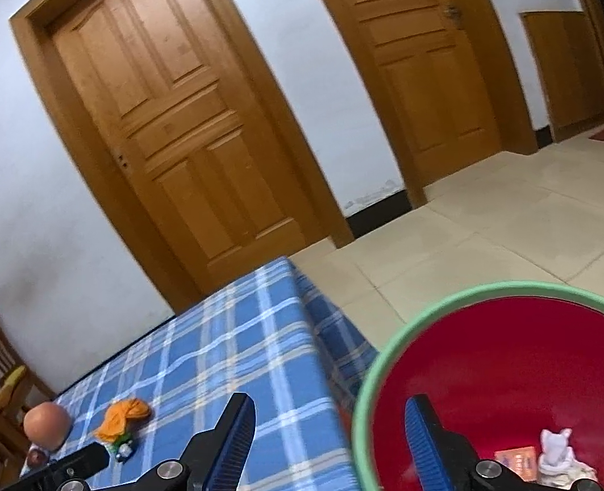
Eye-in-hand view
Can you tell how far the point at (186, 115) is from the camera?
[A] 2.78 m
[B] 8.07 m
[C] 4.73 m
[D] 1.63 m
[D] 1.63 m
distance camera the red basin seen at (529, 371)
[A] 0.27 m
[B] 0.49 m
[A] 0.27 m
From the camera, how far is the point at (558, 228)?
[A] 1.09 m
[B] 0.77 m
[A] 1.09 m
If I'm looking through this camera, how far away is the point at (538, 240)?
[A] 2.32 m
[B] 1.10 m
[B] 1.10 m
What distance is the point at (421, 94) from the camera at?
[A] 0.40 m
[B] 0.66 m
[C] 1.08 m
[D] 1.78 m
[D] 1.78 m
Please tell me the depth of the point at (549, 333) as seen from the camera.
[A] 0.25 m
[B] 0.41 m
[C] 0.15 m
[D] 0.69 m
[A] 0.25 m
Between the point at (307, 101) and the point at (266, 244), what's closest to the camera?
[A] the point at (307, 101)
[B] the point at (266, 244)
[A] the point at (307, 101)
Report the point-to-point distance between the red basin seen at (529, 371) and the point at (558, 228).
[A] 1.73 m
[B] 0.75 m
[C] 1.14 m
[C] 1.14 m
